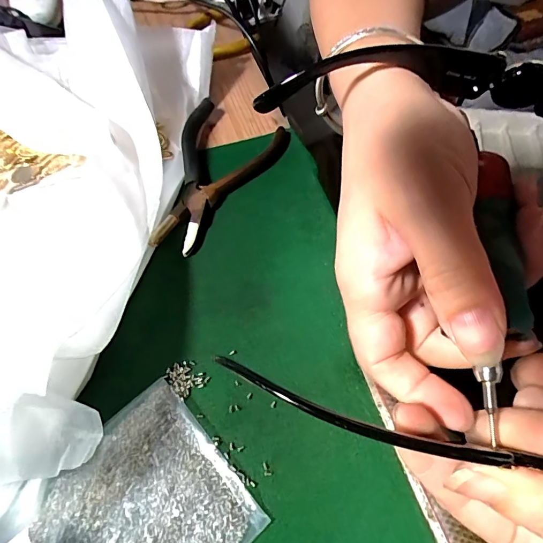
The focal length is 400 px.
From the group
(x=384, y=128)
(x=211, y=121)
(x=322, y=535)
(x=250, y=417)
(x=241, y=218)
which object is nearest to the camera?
(x=384, y=128)

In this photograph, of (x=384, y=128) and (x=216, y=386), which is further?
(x=216, y=386)

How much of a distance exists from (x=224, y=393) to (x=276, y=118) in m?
0.241

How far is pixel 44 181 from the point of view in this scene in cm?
28.3

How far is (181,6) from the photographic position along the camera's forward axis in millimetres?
462

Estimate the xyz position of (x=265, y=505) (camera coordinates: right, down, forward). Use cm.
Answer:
(-0.3, 11.4, 19.2)

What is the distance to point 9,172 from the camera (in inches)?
11.58

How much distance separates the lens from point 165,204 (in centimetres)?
29.3

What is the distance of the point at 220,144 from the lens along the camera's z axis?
33.4 cm

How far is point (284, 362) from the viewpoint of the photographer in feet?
0.764

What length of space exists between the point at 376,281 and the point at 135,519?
160 mm

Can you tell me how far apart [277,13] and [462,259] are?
531 millimetres

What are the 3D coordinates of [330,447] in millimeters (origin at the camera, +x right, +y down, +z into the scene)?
(31, 91, 205)

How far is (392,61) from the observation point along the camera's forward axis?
0.487 ft

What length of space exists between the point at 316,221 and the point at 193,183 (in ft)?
0.308

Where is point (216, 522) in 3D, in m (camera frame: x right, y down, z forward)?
(-0.026, 0.118, 0.187)

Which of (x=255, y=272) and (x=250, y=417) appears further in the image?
(x=255, y=272)

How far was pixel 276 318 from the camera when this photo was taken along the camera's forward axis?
9.74 inches

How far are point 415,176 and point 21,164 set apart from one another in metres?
0.293

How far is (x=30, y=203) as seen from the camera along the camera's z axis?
27.2 cm

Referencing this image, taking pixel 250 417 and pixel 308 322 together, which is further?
pixel 308 322

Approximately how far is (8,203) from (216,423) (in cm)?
20.6

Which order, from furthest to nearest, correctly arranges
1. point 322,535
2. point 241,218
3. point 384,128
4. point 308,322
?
point 241,218
point 308,322
point 322,535
point 384,128
